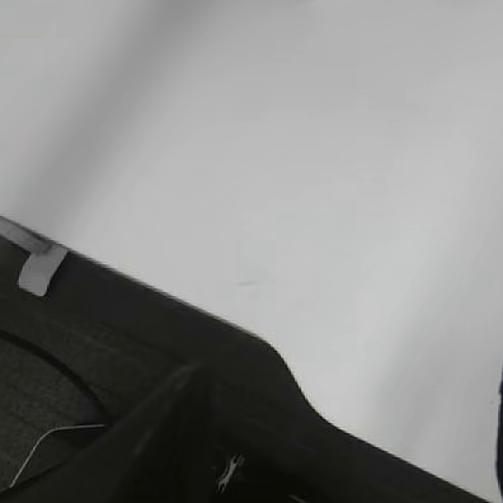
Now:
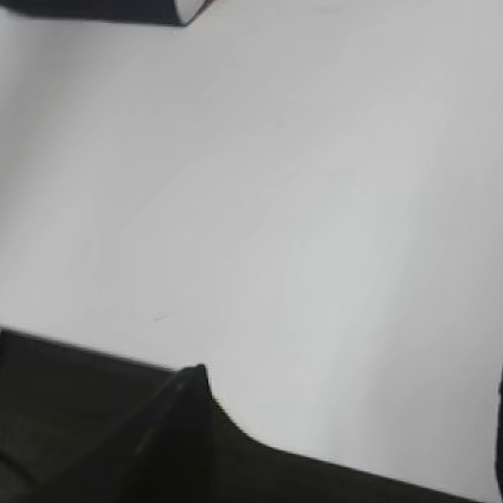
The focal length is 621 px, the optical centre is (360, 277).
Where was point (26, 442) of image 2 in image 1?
[78, 354]
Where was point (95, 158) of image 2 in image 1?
[207, 114]
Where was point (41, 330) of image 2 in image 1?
[134, 274]
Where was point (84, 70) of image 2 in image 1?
[208, 24]
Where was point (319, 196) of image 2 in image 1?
[418, 190]
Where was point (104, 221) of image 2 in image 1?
[207, 178]
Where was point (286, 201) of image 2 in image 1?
[384, 189]
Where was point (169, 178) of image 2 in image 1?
[274, 147]
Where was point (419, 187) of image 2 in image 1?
out of view
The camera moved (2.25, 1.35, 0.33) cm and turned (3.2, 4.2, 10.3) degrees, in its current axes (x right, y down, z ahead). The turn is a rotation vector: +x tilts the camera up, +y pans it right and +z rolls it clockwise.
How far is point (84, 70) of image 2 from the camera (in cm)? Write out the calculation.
In image 1: (208, 24)
Lens distortion: small
Without the rotation = (208, 24) rotated by (-3.2, -4.2, -10.3) degrees = (122, 93)
Shift in x = 122 − 84 = 38 px
Pixels from centre = 122 − 360 = -238 px
Depth = (focal length × move right − pixels from centre × move ahead) / shift = (621 × 2.25 − (-238) × 0.33) / 38 = (1397.25 − (-78.54)) / 38 = 1475.79 / 38 = 38.8 cm
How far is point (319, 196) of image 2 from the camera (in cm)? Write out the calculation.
In image 1: (418, 190)
Lens distortion: small
Without the rotation = (418, 190) rotated by (-3.2, -4.2, -10.3) degrees = (359, 220)
Shift in x = 359 − 319 = 40 px
Pixels from centre = 359 − 360 = -1 px
Depth = (focal length × move right − pixels from centre × move ahead) / shift = (621 × 2.25 − (-1) × 0.33) / 40 = (1397.25 − (-0.33)) / 40 = 1397.58 / 40 = 34.9 cm
